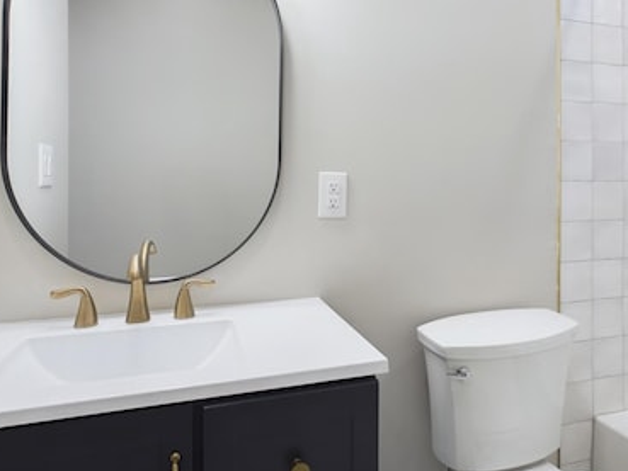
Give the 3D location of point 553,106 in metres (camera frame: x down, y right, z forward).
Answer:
(-0.40, 0.73, 1.51)

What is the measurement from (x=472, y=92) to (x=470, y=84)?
2 centimetres

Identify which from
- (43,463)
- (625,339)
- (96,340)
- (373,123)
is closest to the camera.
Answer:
(43,463)

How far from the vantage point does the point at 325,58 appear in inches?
52.3

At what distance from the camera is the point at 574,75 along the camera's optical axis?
4.97ft

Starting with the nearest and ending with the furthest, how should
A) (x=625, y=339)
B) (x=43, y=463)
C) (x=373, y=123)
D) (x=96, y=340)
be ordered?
1. (x=43, y=463)
2. (x=96, y=340)
3. (x=373, y=123)
4. (x=625, y=339)

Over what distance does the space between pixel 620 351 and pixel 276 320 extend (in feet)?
3.87

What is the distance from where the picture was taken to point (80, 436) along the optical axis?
81cm

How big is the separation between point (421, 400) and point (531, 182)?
28.1 inches

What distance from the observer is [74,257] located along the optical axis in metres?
1.23

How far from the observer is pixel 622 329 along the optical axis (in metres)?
1.65

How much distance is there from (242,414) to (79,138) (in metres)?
0.74

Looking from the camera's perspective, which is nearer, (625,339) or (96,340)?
(96,340)

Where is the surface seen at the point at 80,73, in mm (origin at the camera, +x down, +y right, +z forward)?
(-372, -527, 1204)

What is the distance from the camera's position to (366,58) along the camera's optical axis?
1.36 meters

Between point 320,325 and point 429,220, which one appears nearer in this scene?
point 320,325

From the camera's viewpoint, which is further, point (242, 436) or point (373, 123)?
point (373, 123)

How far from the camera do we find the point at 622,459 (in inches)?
61.1

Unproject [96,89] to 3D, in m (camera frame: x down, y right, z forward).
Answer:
(-0.34, -0.49, 1.21)

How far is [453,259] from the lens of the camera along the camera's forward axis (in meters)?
1.48

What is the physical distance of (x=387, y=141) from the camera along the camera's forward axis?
1.39 meters

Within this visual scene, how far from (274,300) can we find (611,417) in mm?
1156

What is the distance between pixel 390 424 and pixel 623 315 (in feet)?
2.78
